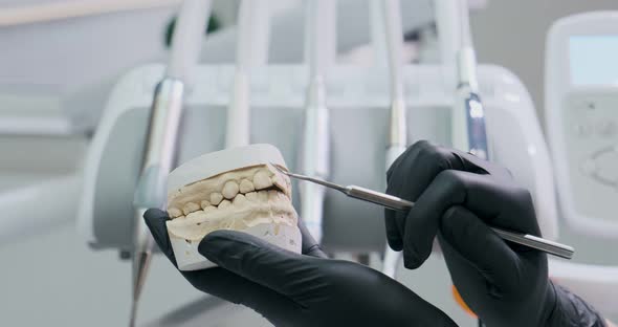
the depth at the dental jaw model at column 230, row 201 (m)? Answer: 0.524 meters
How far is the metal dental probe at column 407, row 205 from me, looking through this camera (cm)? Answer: 52.3 centimeters
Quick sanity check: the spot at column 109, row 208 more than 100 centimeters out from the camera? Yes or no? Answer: no
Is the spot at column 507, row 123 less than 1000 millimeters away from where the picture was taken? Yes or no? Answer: yes
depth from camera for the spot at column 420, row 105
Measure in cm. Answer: 70.1 centimeters
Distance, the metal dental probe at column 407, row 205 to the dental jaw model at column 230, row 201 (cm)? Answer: 9.2 centimeters
